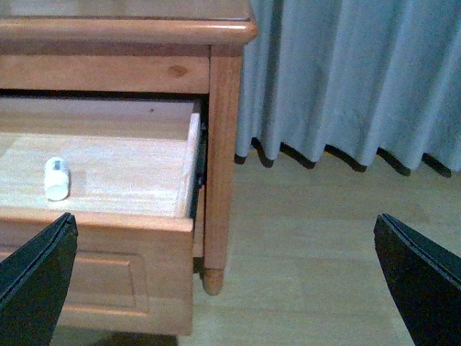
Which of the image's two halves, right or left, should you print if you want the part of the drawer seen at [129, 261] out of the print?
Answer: right
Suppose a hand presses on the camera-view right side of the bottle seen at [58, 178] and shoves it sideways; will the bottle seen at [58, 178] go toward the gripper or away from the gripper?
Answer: away from the gripper
